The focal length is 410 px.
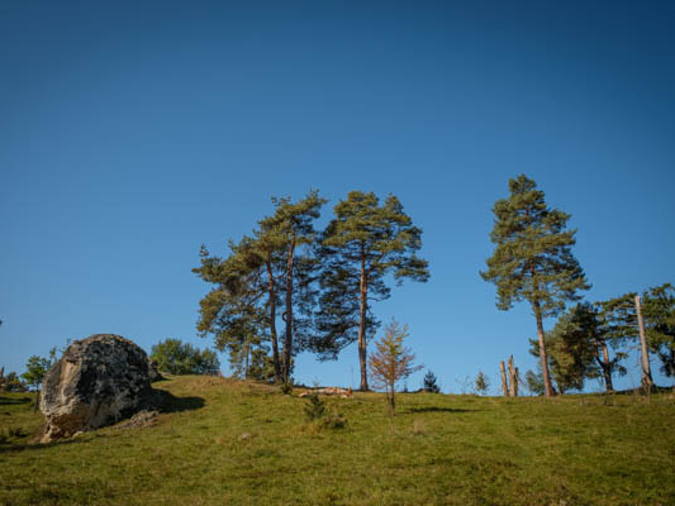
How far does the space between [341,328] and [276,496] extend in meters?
24.7

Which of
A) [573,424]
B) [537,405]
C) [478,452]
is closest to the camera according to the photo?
[478,452]

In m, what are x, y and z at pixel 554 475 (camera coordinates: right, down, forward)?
(5.57, 5.73, 10.69)

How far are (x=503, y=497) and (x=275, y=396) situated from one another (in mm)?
18882

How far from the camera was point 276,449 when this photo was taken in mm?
14433

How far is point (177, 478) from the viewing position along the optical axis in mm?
11631

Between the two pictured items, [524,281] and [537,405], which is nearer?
[537,405]

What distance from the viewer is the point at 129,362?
2494cm

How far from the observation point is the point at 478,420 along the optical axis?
17742 mm

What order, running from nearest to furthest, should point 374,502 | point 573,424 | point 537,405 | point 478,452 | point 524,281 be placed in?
point 374,502
point 478,452
point 573,424
point 537,405
point 524,281

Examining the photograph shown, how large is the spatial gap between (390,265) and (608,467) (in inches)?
889

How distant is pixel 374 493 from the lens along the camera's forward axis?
9732 millimetres

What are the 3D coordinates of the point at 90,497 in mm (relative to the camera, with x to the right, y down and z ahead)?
(-6142, 6090, 10023)

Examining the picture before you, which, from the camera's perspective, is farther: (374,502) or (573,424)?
(573,424)

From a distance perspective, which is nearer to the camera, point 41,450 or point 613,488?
point 613,488

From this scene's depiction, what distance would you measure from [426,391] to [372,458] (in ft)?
71.0

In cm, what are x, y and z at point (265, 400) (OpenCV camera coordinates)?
(-446, 908, 2508)

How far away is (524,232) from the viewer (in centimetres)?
3338

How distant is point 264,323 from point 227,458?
20.1 meters

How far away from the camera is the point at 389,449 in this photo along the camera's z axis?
13.5 m

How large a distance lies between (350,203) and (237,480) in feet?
89.7

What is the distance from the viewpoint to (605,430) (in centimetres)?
1454

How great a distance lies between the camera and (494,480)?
1056 centimetres
